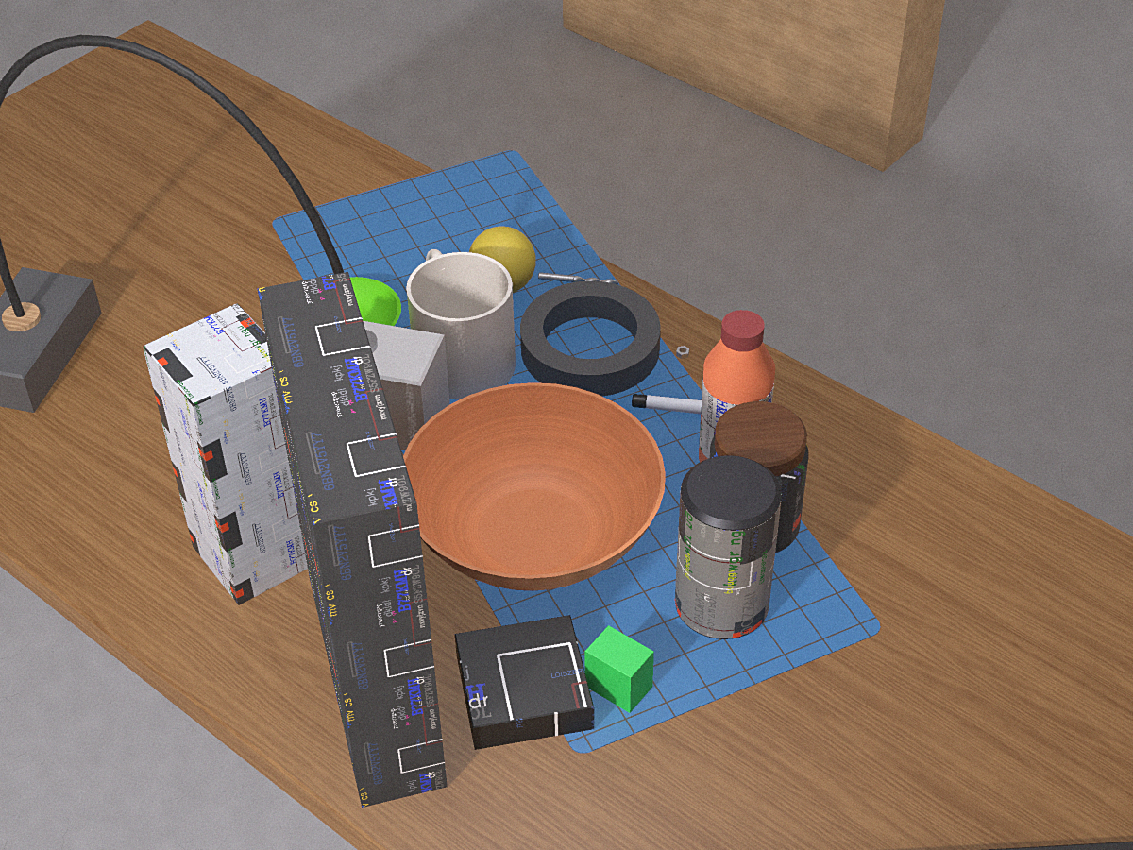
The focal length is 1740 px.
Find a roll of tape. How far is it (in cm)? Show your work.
Location: (597, 306)
Opposite edges: (521, 321), (659, 351)
Apparent size = sqrt((659 - 521)**2 + (351 - 321)**2) = 141 px
Physical size ~ 11.5 cm
Distance from the camera = focal length * physical size / apparent size = 1740 * 11.5 / 141 = 141.9 cm
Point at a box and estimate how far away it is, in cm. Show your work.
Location: (524, 682)
Opposite edges: (463, 692), (583, 671)
Apparent size = sqrt((583 - 463)**2 + (692 - 671)**2) = 122 px
Physical size ~ 8.0 cm
Distance from the camera = focal length * physical size / apparent size = 1740 * 8.0 / 122 = 114.1 cm
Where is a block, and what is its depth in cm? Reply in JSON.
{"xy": [619, 669], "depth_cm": 113.7}
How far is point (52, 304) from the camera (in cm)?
139.7
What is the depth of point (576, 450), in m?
1.302
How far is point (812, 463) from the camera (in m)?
1.322
